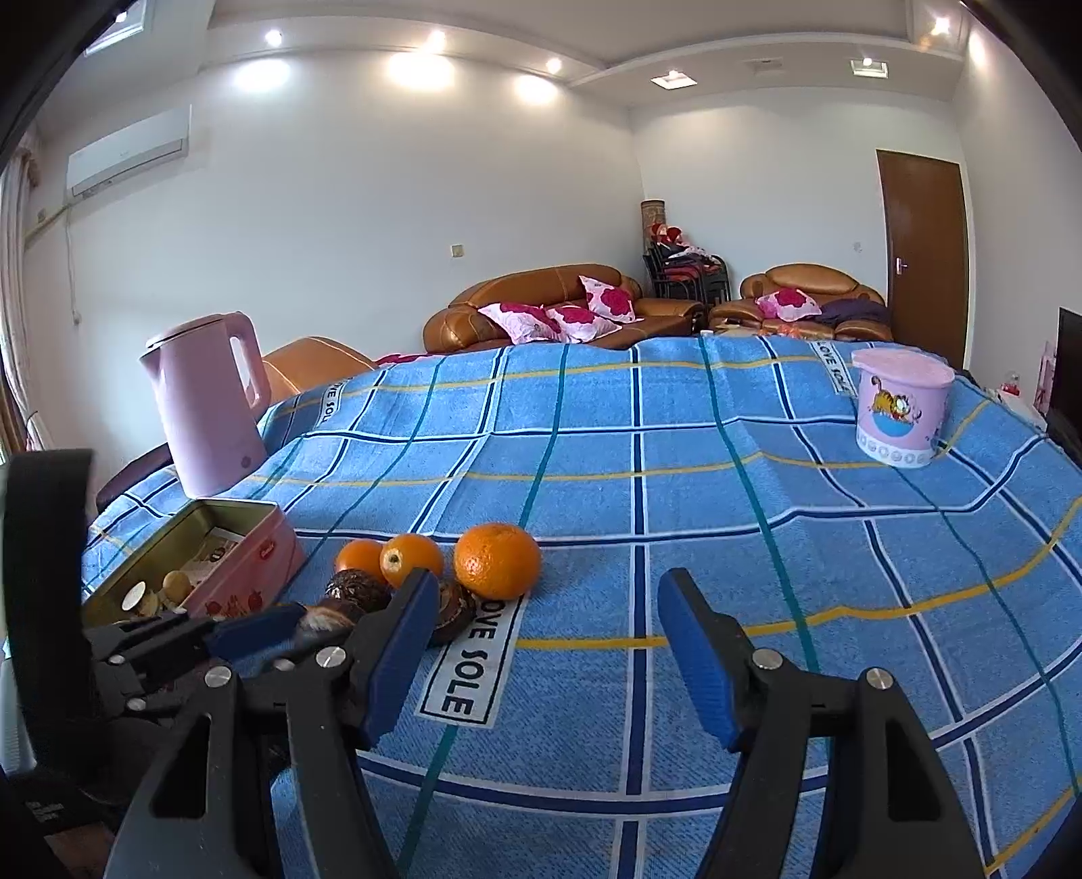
Q1. Is the big orange at (x=498, y=560) too wide for the robot's fingers, which open to 10 centimeters?
1. No 2. Yes
A1. 1. No

Q2. Keeping the camera still, which direction would the pink kettle at (x=208, y=416) have to move to be centred left-to-right in the image? Select left or right.
1. left 2. right
A2. 2. right

Q3. depth check: moving the pink kettle at (x=208, y=416) to the big orange at (x=498, y=560), does it go closer to the camera or farther from it?
1. closer 2. farther
A3. 1. closer

Q4. Toward the big orange at (x=498, y=560), does the pink kettle at (x=208, y=416) need to move up or down in the image?
1. down 2. up
A4. 1. down

Q5. Which horizontal direction in the frame leads the pink kettle at (x=208, y=416) to the big orange at (x=498, y=560)?
1. right 2. left
A5. 1. right

